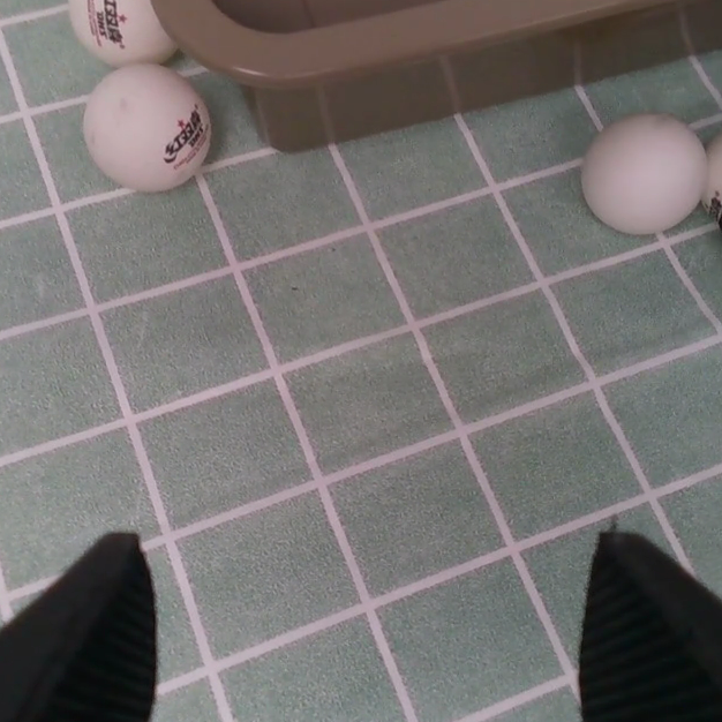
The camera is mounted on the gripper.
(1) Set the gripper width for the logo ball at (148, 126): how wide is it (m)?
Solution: 0.041 metres
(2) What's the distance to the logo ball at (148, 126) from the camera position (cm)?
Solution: 32.3 centimetres
